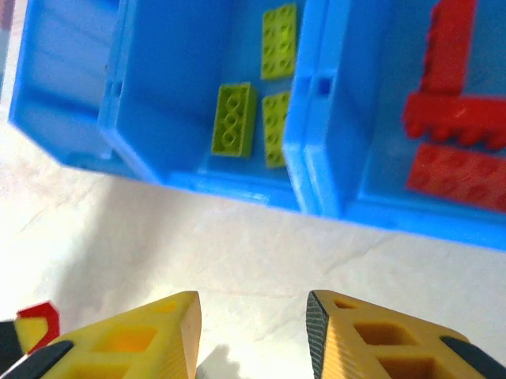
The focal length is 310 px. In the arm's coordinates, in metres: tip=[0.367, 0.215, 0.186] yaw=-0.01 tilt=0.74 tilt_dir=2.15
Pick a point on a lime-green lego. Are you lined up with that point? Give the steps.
Lime-green lego: at (238, 99)
Where the gripper would land if lowered straight down: (353, 261)
Gap right in the picture: about -0.084 m
Gap up in the picture: about 0.141 m
Picture right, in the arm's axes = (cos(yaw), sin(yaw)) = (cos(-0.01), sin(-0.01)) = (1.000, -0.010)
Picture up, in the arm's axes = (-sin(yaw), cos(yaw)) = (0.010, 1.000)
Move = gap right * picture right + gap up * picture up = -0.084 * (1.000, -0.010) + 0.141 * (0.010, 1.000) = (-0.083, 0.142) m
Target = tip + move = (0.367, 0.215) + (-0.083, 0.142) = (0.284, 0.357) m
Distance to move = sqrt((-0.083)^2 + 0.142^2) = 0.164 m
Lined up (within 0.02 m)? 0.164 >= 0.02, so no
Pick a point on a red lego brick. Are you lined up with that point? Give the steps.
Red lego brick: at (454, 174)
Where the gripper would land if lowered straight down: (353, 261)
Gap right in the picture: about 0.070 m
Gap up in the picture: about 0.059 m
Picture right, in the arm's axes = (cos(yaw), sin(yaw)) = (cos(-0.01), sin(-0.01)) = (1.000, -0.010)
Picture up, in the arm's axes = (-sin(yaw), cos(yaw)) = (0.010, 1.000)
Move = gap right * picture right + gap up * picture up = 0.070 * (1.000, -0.010) + 0.059 * (0.010, 1.000) = (0.071, 0.058) m
Target = tip + move = (0.367, 0.215) + (0.071, 0.058) = (0.438, 0.273) m
Distance to move = sqrt(0.071^2 + 0.058^2) = 0.092 m
Lined up (within 0.02 m)? 0.092 >= 0.02, so no
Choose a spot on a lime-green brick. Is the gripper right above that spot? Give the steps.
Lime-green brick: at (274, 106)
Where the gripper would land if lowered straight down: (353, 261)
Gap right in the picture: about -0.054 m
Gap up in the picture: about 0.132 m
Picture right, in the arm's axes = (cos(yaw), sin(yaw)) = (cos(-0.01), sin(-0.01)) = (1.000, -0.010)
Picture up, in the arm's axes = (-sin(yaw), cos(yaw)) = (0.010, 1.000)
Move = gap right * picture right + gap up * picture up = -0.054 * (1.000, -0.010) + 0.132 * (0.010, 1.000) = (-0.053, 0.133) m
Target = tip + move = (0.367, 0.215) + (-0.053, 0.133) = (0.314, 0.348) m
Distance to move = sqrt((-0.053)^2 + 0.133^2) = 0.143 m
Lined up (within 0.02 m)? 0.143 >= 0.02, so no
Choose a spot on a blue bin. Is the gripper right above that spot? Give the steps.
Blue bin: at (120, 79)
Where the gripper would land if lowered straight down: (353, 261)
Gap right in the picture: about -0.134 m
Gap up in the picture: about 0.135 m
Picture right, in the arm's axes = (cos(yaw), sin(yaw)) = (cos(-0.01), sin(-0.01)) = (1.000, -0.010)
Picture up, in the arm's axes = (-sin(yaw), cos(yaw)) = (0.010, 1.000)
Move = gap right * picture right + gap up * picture up = -0.134 * (1.000, -0.010) + 0.135 * (0.010, 1.000) = (-0.133, 0.136) m
Target = tip + move = (0.367, 0.215) + (-0.133, 0.136) = (0.234, 0.351) m
Distance to move = sqrt((-0.133)^2 + 0.136^2) = 0.190 m
Lined up (within 0.02 m)? 0.190 >= 0.02, so no
